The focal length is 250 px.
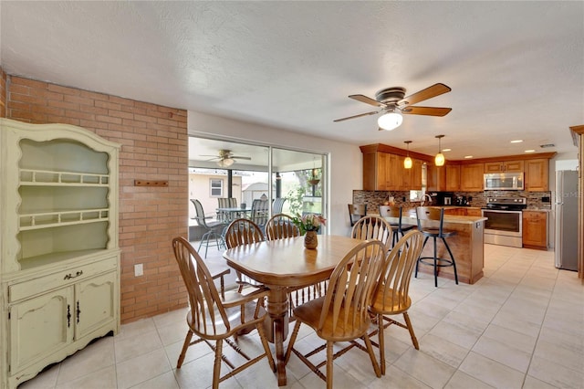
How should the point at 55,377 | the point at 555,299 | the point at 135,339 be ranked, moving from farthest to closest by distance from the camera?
the point at 555,299 > the point at 135,339 > the point at 55,377

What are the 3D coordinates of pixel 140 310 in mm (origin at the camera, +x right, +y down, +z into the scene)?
(-1560, 1202, 2621)

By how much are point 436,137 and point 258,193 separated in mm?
3098

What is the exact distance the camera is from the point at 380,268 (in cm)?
177

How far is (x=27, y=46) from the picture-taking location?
63.3 inches

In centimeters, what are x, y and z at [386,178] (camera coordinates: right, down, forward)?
(190, -32, 512)

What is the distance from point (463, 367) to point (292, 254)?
1490 millimetres

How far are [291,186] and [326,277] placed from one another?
2.58 m

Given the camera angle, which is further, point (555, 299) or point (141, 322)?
point (555, 299)

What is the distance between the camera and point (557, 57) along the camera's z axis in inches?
68.6

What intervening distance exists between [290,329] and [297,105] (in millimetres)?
2291

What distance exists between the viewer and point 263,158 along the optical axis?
12.8 feet

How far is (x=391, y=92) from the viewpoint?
2219 millimetres

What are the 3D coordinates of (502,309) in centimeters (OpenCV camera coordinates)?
(229, 125, 276)

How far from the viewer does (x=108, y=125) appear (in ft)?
7.98

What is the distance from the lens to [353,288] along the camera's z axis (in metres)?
1.53

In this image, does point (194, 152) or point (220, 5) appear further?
point (194, 152)

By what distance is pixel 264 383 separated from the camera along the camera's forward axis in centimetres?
172

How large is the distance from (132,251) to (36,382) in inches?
43.4

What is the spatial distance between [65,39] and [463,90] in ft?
9.94

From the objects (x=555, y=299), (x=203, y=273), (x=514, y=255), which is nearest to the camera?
(x=203, y=273)

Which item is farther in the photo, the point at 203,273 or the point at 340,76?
the point at 340,76

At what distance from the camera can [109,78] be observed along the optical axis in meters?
2.07
